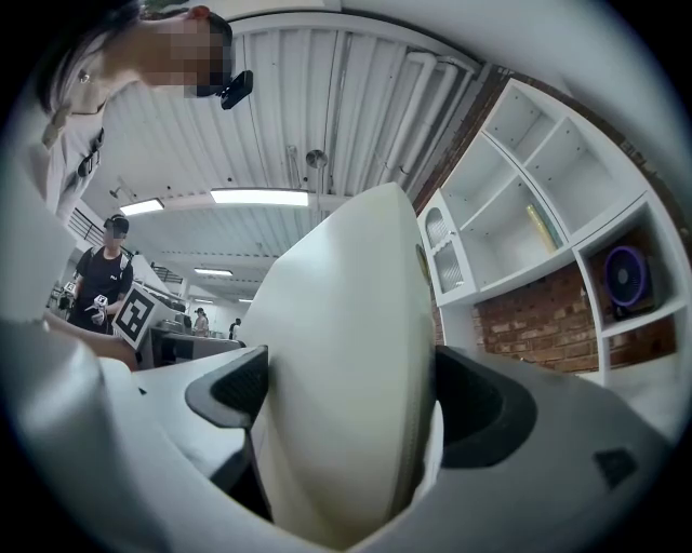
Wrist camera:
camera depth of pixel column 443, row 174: 124 cm.
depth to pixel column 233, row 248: 349 cm.
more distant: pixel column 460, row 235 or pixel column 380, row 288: Pixel column 460, row 235.
